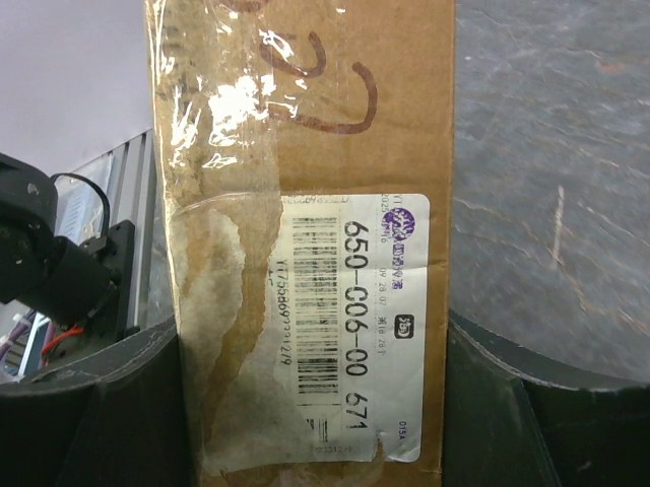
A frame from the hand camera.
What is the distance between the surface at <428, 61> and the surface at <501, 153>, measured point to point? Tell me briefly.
I'd say 9.7 inches.

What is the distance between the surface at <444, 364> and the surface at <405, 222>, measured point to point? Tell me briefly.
I'd say 1.5 inches.

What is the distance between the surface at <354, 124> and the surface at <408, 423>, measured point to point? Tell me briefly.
I'd say 3.0 inches.

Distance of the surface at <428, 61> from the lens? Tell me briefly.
The surface at <428, 61> sits about 3.5 inches away.

